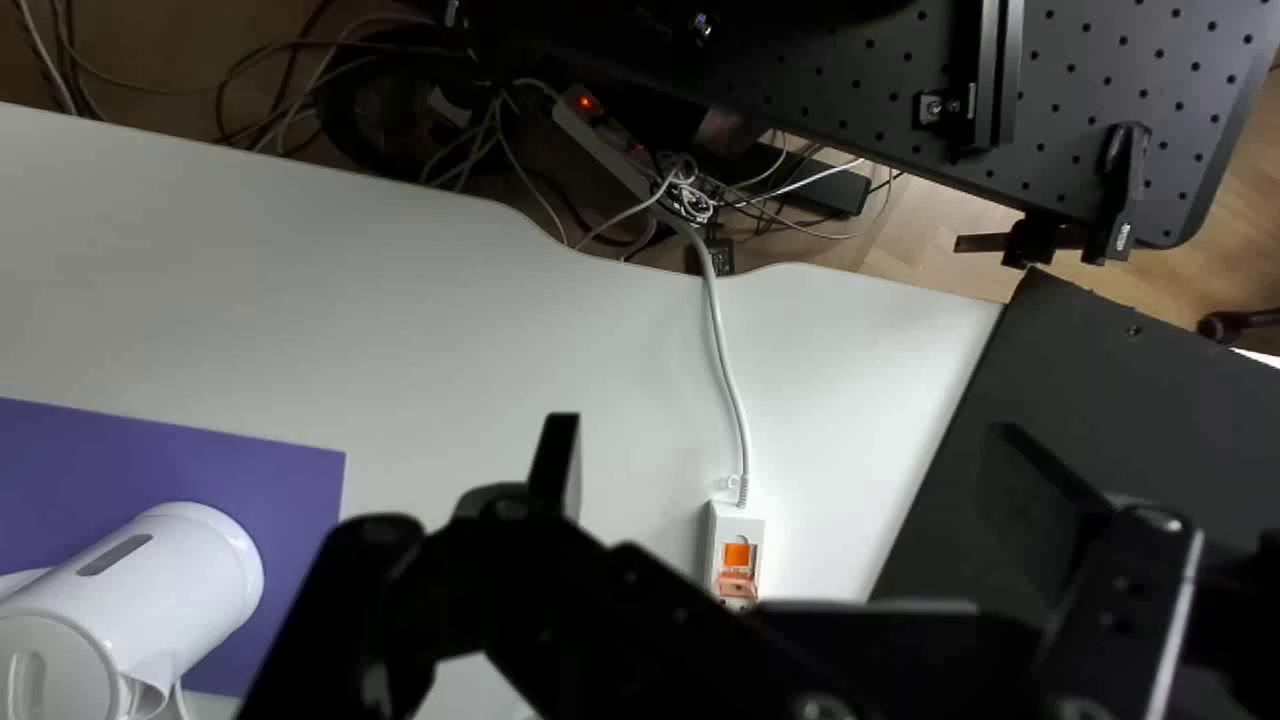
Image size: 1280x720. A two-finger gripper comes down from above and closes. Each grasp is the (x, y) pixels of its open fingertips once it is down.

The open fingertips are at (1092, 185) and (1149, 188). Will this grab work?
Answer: Yes

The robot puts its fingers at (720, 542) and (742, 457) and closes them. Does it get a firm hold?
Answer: No

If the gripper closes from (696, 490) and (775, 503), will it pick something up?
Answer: Yes

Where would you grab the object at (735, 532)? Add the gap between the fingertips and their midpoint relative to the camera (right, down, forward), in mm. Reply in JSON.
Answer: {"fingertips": [[693, 511], [772, 522]], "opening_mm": 73, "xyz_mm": [82, 139, 668]}

